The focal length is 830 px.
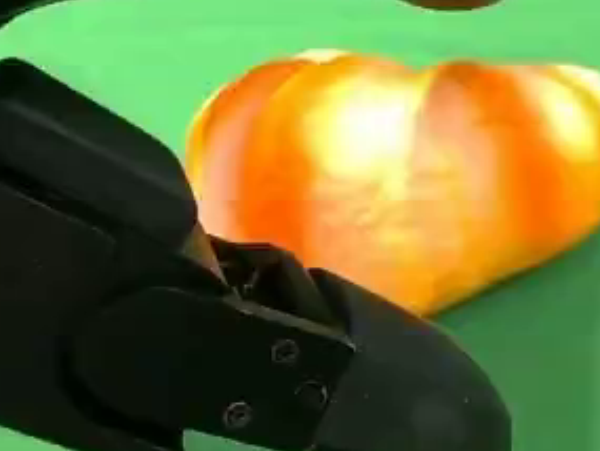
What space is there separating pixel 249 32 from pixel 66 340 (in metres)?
0.283

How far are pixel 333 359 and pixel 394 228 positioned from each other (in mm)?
68

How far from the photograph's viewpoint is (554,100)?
17.6cm

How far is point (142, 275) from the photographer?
89 mm

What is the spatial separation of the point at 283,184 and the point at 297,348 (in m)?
0.076

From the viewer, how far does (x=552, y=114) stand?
173mm

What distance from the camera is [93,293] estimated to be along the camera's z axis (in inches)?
3.44

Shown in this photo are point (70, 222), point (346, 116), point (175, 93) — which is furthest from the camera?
point (175, 93)

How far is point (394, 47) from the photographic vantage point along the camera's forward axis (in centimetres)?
31.0

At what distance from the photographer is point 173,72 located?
1.114 feet

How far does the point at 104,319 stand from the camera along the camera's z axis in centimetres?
8.8

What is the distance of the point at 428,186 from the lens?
163 mm

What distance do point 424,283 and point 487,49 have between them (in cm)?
15.0

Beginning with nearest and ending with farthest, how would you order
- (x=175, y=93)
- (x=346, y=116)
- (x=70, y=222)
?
(x=70, y=222)
(x=346, y=116)
(x=175, y=93)

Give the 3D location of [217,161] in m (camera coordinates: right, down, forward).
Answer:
(-0.018, -0.014, 0.183)

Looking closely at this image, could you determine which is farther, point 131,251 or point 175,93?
point 175,93

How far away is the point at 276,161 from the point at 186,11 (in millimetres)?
251

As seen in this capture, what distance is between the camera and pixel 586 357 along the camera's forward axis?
166 millimetres

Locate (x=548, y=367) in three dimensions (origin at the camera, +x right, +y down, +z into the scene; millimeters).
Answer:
(49, 28, 166)

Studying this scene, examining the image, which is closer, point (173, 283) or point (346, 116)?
point (173, 283)

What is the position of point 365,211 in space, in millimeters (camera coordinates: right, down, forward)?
(13, -3, 162)
